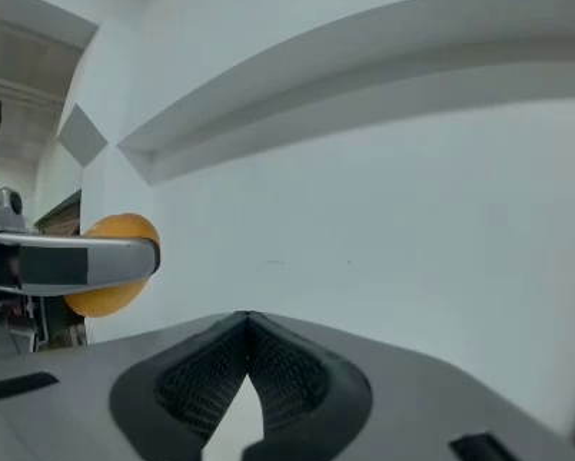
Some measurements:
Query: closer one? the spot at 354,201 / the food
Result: The food
